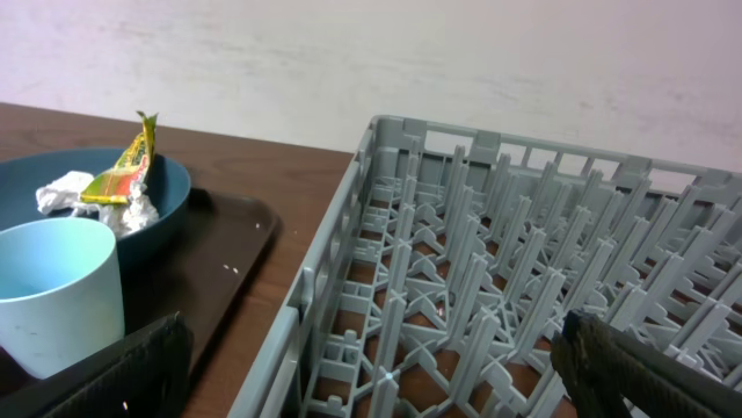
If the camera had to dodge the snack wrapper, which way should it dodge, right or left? right
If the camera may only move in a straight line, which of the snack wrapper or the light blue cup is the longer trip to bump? the snack wrapper
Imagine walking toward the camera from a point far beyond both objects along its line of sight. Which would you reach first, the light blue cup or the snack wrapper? the snack wrapper
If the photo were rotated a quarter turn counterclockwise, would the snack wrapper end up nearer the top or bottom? bottom
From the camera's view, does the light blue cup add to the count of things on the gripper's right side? no
